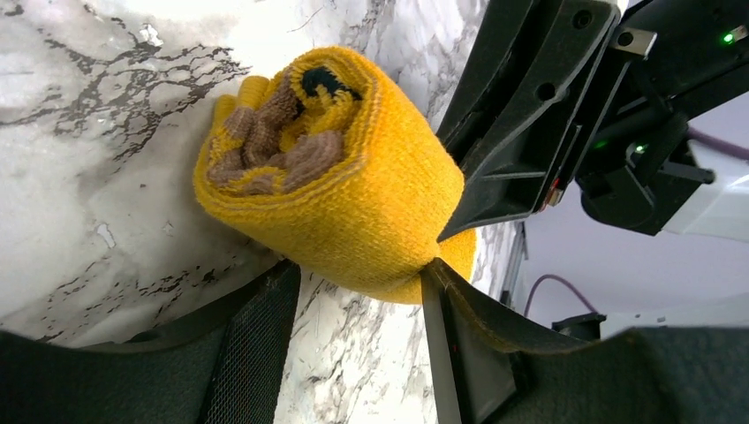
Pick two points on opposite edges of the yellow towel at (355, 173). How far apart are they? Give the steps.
Real size: about 12.7 cm
Edge pixels: (219, 99), (476, 239)
Apparent size = sqrt((476 - 219)^2 + (239 - 99)^2) = 293 px
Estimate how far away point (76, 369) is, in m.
0.042
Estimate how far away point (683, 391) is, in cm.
3.1
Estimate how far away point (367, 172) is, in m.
0.090
